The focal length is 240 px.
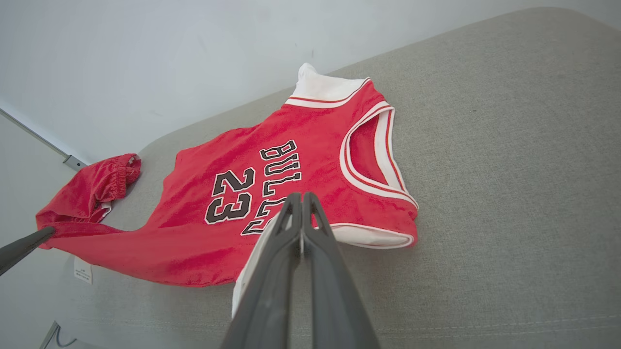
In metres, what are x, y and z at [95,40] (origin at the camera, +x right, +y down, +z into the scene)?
(-0.582, -0.412, 0.613)

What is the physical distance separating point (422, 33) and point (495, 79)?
1.111ft

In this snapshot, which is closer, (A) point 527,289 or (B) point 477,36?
(A) point 527,289

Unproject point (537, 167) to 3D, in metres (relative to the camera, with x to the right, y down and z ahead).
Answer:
(0.217, -0.024, 0.220)

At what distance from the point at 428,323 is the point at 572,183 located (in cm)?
17.9

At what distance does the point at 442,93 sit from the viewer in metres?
0.32

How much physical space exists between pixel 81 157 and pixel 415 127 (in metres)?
1.29

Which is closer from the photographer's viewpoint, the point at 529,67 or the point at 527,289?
the point at 527,289

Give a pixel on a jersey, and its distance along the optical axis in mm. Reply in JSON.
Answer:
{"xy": [317, 152], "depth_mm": 331}

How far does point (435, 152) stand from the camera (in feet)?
0.88

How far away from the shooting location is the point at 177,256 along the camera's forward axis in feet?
0.98

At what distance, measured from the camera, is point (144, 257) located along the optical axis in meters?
0.29

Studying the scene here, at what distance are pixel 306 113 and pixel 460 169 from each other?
230 millimetres

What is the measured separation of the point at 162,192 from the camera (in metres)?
0.43

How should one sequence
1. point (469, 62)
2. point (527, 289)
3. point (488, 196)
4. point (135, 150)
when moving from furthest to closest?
point (135, 150) → point (469, 62) → point (488, 196) → point (527, 289)

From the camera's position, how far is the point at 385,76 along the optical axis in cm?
38.9

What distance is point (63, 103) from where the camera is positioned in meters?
0.77

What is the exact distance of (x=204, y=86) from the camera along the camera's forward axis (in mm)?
695
